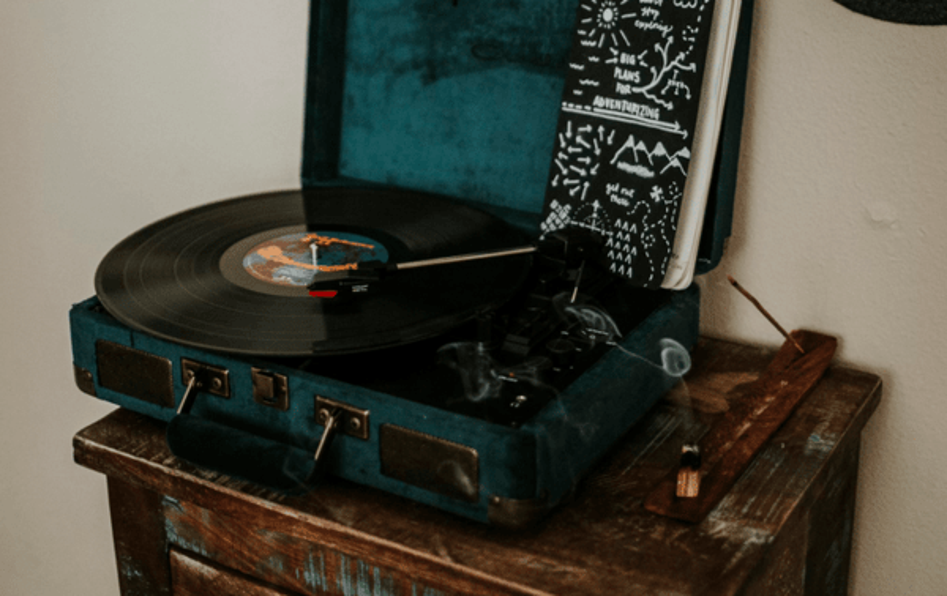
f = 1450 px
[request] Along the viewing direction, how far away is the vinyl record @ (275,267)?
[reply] 41.2 in
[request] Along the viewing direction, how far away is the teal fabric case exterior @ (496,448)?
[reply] 34.0 in
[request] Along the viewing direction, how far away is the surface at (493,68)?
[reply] 45.5 in
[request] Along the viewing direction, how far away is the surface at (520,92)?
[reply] 45.0 in
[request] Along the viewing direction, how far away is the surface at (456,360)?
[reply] 37.3 in
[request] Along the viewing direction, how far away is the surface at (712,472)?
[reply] 37.3 in
